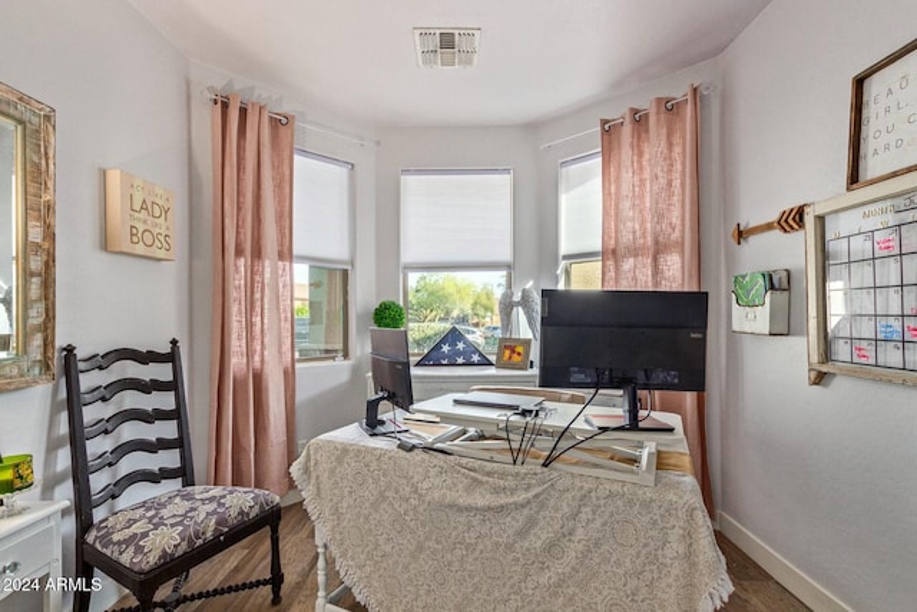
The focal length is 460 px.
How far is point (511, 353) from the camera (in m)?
3.36
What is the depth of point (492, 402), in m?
1.86
